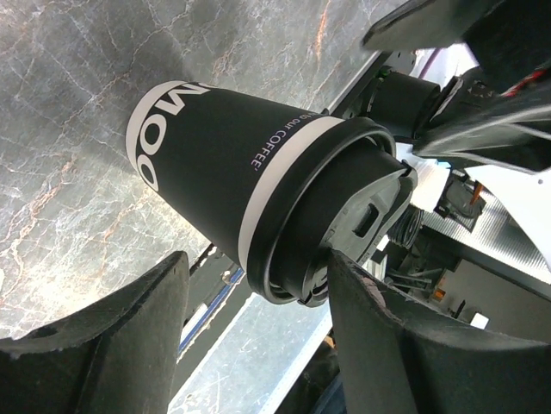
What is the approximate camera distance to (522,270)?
3.70m

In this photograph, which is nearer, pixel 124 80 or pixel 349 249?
pixel 349 249

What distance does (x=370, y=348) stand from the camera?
3.48 inches

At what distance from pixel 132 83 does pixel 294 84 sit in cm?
14.7

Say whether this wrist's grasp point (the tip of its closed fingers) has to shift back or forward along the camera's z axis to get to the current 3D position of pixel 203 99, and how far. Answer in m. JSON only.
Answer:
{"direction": "forward", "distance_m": 0.025}

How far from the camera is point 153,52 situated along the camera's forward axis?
0.18 meters

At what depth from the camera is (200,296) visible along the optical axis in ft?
1.06

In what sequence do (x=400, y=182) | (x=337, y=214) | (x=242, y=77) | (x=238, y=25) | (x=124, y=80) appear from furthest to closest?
(x=242, y=77) → (x=238, y=25) → (x=124, y=80) → (x=400, y=182) → (x=337, y=214)

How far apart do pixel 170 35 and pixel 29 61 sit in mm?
70

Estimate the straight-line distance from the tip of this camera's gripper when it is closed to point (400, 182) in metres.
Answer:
0.07

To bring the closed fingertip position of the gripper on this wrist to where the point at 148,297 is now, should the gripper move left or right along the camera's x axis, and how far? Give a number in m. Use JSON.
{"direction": "left", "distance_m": 0.024}

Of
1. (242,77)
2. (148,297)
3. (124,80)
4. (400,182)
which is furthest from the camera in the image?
(242,77)

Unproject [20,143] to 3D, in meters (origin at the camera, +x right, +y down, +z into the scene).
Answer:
(-0.108, -0.027, 0.152)

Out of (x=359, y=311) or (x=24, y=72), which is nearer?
(x=359, y=311)

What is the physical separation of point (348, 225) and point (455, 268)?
4.58 metres

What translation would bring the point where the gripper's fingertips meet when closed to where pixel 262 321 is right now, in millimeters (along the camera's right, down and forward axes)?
(-9, 123, 313)

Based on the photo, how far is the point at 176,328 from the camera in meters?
0.12

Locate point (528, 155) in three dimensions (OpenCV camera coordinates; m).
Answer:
(0.128, -0.026, 0.192)

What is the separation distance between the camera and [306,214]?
0.13 meters

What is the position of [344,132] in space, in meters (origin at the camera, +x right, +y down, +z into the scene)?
(0.025, -0.027, 0.135)

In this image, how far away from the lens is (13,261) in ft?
0.56

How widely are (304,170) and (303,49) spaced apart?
0.626ft

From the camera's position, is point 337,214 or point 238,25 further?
point 238,25

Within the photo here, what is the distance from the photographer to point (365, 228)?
6.21 inches

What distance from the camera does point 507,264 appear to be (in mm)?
3765

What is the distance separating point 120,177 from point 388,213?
14.1cm

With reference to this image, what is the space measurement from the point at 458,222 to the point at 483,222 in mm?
231
